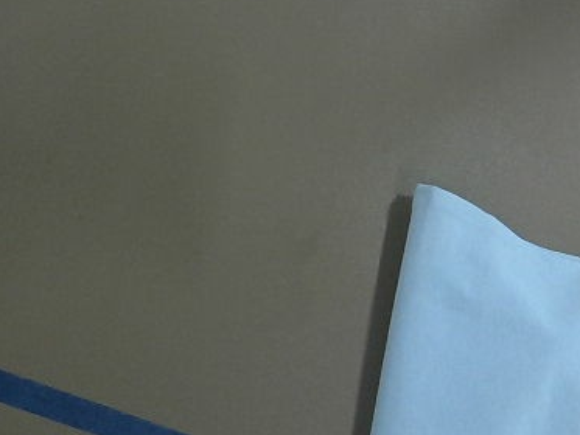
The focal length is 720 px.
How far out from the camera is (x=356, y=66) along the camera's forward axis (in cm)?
32.5

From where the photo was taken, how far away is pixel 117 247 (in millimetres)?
274

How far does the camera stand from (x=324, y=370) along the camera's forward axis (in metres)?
0.288

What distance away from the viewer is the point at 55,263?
0.266 metres

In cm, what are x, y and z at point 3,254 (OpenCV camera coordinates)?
(-10.4, 1.3, 26.1)

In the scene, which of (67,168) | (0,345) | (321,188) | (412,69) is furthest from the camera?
(412,69)

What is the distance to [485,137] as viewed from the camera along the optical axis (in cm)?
33.8

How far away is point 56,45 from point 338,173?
0.418 ft

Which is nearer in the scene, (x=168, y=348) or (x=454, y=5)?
(x=168, y=348)

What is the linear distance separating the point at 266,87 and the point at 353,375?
125 millimetres

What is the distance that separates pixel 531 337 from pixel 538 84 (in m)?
0.124

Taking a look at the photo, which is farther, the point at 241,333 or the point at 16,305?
the point at 241,333

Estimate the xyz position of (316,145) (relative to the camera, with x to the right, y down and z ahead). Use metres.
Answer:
(0.011, -0.031, 0.310)

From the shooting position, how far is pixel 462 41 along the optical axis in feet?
1.137

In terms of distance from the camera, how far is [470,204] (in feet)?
1.052

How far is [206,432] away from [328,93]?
0.491 feet

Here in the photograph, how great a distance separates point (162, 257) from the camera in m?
0.278

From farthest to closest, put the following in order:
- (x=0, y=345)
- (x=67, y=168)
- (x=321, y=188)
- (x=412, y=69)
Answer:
(x=412, y=69)
(x=321, y=188)
(x=67, y=168)
(x=0, y=345)

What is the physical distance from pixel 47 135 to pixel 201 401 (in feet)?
0.382

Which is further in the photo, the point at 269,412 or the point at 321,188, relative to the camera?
the point at 321,188

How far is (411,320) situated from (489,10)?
6.42 inches

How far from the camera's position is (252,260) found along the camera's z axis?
28.9cm

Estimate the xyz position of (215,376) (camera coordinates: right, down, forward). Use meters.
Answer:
(-0.028, 0.059, 0.274)
